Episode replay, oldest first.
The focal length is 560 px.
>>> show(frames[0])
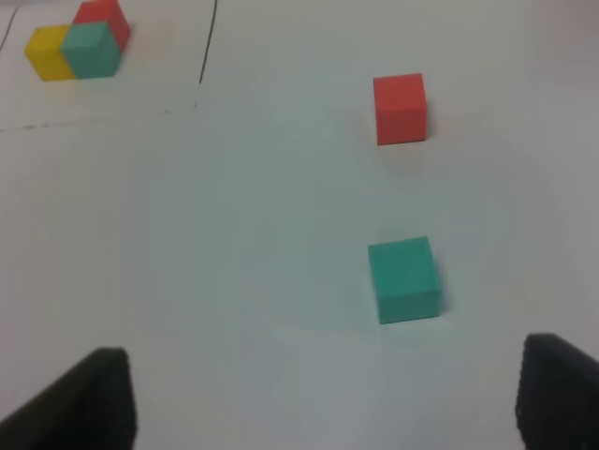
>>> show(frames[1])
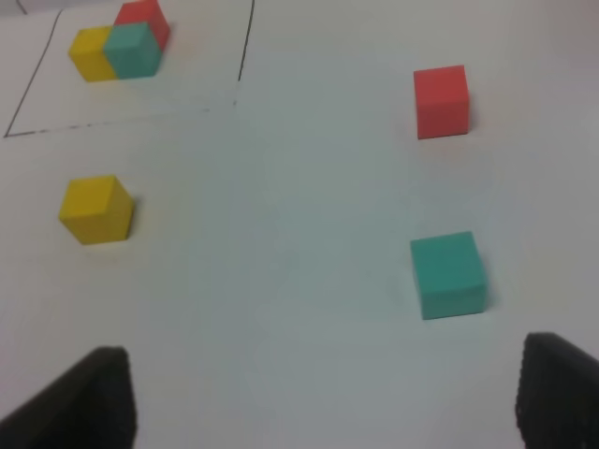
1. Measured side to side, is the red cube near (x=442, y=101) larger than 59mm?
nope
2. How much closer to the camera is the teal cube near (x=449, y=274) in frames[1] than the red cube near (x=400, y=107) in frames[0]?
93mm
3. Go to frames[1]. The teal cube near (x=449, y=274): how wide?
43mm
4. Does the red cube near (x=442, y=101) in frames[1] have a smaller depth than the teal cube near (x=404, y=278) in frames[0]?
nope
